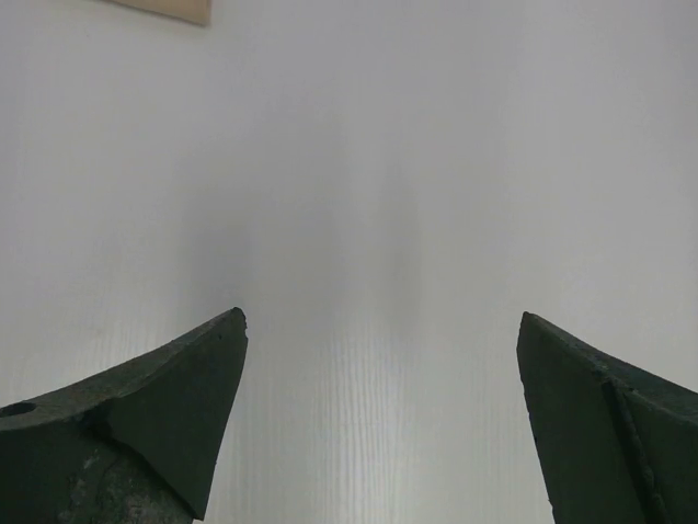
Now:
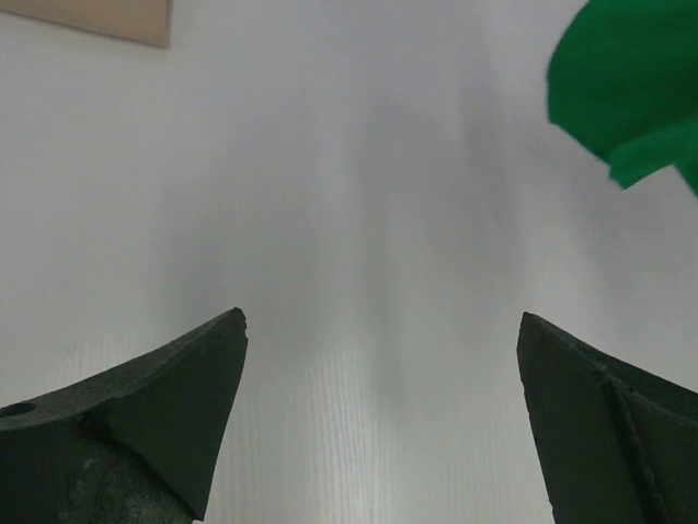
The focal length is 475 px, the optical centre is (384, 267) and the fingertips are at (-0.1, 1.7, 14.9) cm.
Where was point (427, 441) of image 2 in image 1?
[450, 440]
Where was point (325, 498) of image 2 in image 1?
[347, 493]
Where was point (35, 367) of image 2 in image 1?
[68, 347]
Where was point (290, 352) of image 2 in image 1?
[314, 344]
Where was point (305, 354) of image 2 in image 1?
[329, 346]
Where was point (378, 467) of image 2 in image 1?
[400, 464]
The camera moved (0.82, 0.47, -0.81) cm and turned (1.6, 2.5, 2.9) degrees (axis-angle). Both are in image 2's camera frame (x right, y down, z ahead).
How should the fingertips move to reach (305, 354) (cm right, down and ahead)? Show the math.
Match in image 1: (329, 346)
Lens distortion: small
Without the rotation = (329, 346) rotated by (-1.6, -2.5, -2.9) degrees = (312, 363)
Shift in y = 363 - 354 = 9 px, too small to triangulate
Depth by eye ≈ 31.9 cm
Right of the camera = (x - centre x) × depth / focal length = (305 - 384) × 31.9 / 475 = -5.3 cm
Down from the camera = (y - centre y) × depth / focal length = (354 - 267) × 31.9 / 475 = 5.8 cm
Offset = (right, down, depth) - fingertips = (-5.3, 5.8, 31.9) - (-0.1, 1.7, 14.9) = (-5.2, 4.1, 17.0) cm
Between the fingers? no
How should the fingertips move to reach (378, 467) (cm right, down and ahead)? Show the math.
Match in image 1: (400, 464)
Lens distortion: small
Without the rotation = (400, 464) rotated by (-1.6, -2.5, -2.9) degrees = (390, 479)
Shift in x = 390 - 378 = 12 px
Pixels from centre = 390 - 384 = 6 px
Depth = (focal length × move right - pixels from centre × move ahead) / shift = (475 × 0.82 - 6 × (-0.81)) / 12 = (389.5 - (-4.86)) / 12 = 394.36 / 12 = 32.9 cm
Right of the camera = (x - centre x) × depth / focal length = (378 - 384) × 32.9 / 475 = -0.4 cm
Down from the camera = (y - centre y) × depth / focal length = (467 - 267) × 32.9 / 475 = 13.9 cm
Offset = (right, down, depth) - fingertips = (-0.4, 13.9, 32.9) - (-0.1, 1.7, 14.9) = (-0.3, 12.2, 18.0) cm
Between the fingers? no
